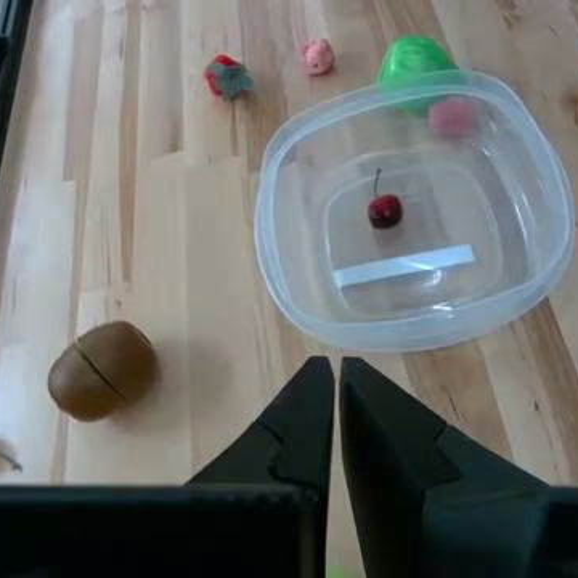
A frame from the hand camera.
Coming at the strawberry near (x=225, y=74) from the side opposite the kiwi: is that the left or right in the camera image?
right

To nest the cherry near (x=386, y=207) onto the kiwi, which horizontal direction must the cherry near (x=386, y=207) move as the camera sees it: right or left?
left

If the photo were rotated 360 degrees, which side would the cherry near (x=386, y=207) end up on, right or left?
right

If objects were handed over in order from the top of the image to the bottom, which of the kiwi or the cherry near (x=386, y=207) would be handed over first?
the cherry

